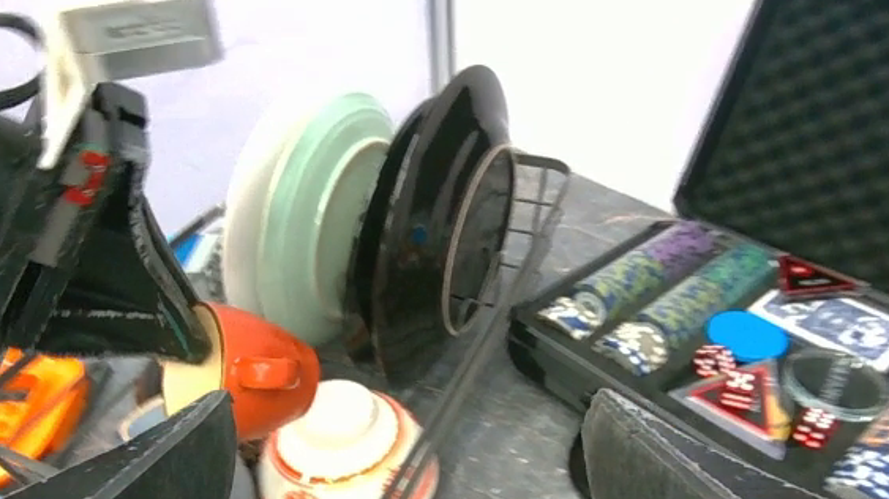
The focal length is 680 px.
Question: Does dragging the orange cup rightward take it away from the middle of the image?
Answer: No

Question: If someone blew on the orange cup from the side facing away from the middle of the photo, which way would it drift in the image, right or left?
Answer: Right

